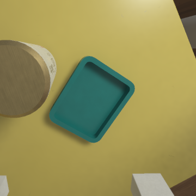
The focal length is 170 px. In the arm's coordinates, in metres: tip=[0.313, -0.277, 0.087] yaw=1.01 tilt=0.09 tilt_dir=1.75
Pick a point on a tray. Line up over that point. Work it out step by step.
Tray: pixel (91, 99)
Spot straight below the gripper: (66, 93)
Offset right in the picture: about 0.039 m
Offset up in the picture: about -0.015 m
Picture right, in the arm's axes = (cos(yaw), sin(yaw)) = (cos(1.01), sin(1.01)) = (0.532, 0.847)
Picture up, in the arm's axes = (-sin(yaw), cos(yaw)) = (-0.847, 0.532)
Move = offset right * picture right + offset up * picture up = 0.039 * (0.532, 0.847) + (-0.015) * (-0.847, 0.532) = (0.033, 0.025) m
New position = tip + move = (0.313, -0.277) + (0.033, 0.025) = (0.346, -0.252) m
Length of the move = sqrt(0.033^2 + 0.025^2) = 0.041 m
Lined up before moving (within 0.02 m)? 0.041 >= 0.02, so no
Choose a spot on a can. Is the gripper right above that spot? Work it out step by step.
Can: pixel (12, 77)
Spot straight below the gripper: (66, 93)
Offset right in the picture: about -0.044 m
Offset up in the picture: about 0.041 m
Picture right, in the arm's axes = (cos(yaw), sin(yaw)) = (cos(1.01), sin(1.01)) = (0.532, 0.847)
Picture up, in the arm's axes = (-sin(yaw), cos(yaw)) = (-0.847, 0.532)
Move = offset right * picture right + offset up * picture up = -0.044 * (0.532, 0.847) + 0.041 * (-0.847, 0.532) = (-0.058, -0.015) m
New position = tip + move = (0.313, -0.277) + (-0.058, -0.015) = (0.255, -0.292) m
Length of the move = sqrt((-0.058)^2 + (-0.015)^2) = 0.060 m
Lined up (within 0.02 m)? 0.060 >= 0.02, so no
